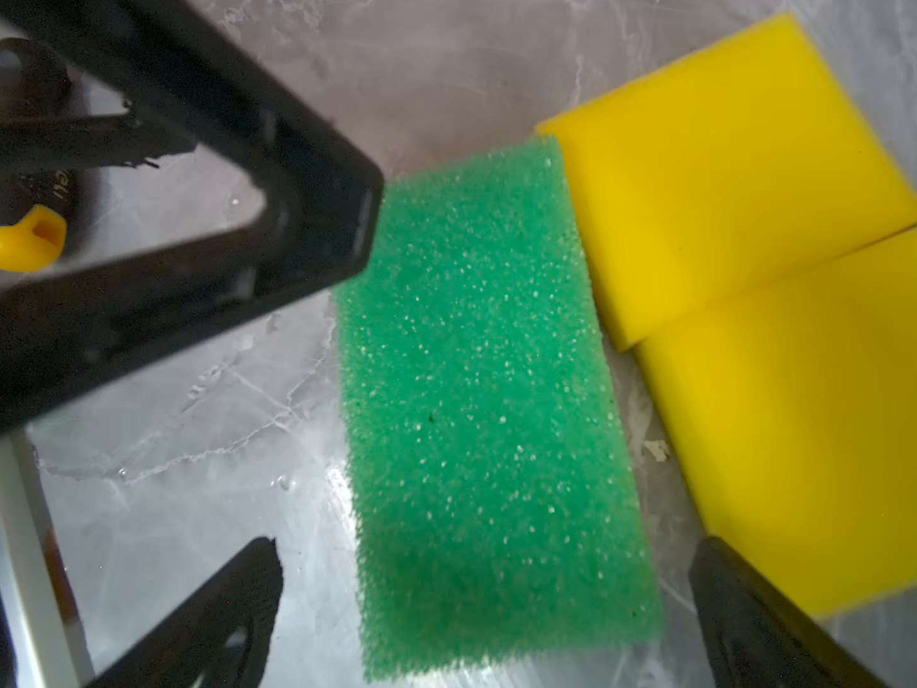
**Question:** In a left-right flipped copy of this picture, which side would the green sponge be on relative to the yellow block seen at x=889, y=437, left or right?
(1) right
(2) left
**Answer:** 1

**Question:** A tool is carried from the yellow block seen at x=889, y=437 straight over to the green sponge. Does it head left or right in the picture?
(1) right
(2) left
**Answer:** 2

